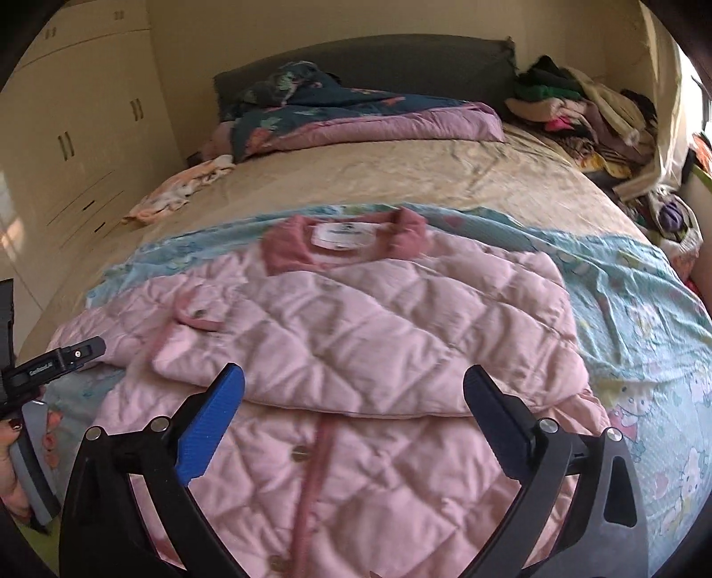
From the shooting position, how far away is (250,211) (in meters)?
0.608

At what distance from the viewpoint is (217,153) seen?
1224 mm

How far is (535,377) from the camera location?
0.588 feet

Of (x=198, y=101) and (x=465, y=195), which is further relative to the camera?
(x=198, y=101)

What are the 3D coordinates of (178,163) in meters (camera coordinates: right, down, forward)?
(-1.763, -1.280, 2.094)

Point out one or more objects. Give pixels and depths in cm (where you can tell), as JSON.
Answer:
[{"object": "light blue cartoon-print sheet", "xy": [645, 320]}, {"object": "grey headboard", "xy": [401, 62], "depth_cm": 124.4}]

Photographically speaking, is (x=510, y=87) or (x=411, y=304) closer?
(x=411, y=304)

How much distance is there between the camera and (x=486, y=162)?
683 mm

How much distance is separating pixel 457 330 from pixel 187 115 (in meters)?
2.827

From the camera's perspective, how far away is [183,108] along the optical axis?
173.0cm

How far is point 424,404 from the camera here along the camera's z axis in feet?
0.600

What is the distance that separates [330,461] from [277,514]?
0.061 meters

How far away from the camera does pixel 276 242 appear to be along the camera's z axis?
1.254ft

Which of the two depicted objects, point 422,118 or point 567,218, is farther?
point 422,118

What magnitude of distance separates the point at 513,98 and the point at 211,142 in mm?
1901

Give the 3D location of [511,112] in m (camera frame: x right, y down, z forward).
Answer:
(0.996, -1.142, 1.249)

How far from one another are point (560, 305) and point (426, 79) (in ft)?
5.660

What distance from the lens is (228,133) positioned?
1.128 meters
